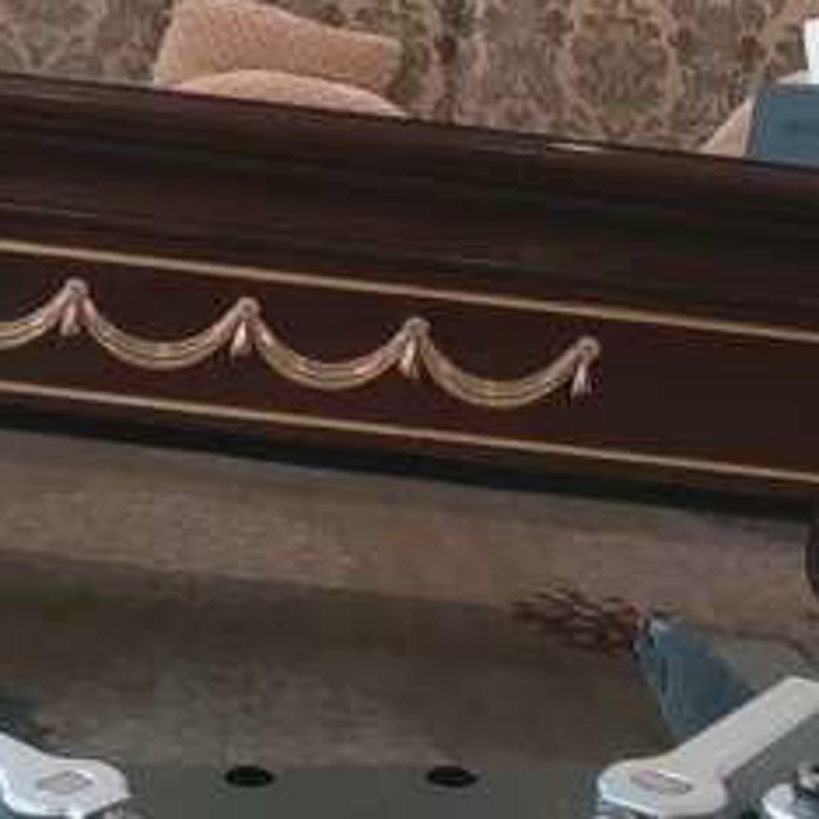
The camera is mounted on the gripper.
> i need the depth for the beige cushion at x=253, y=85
about 2165 mm
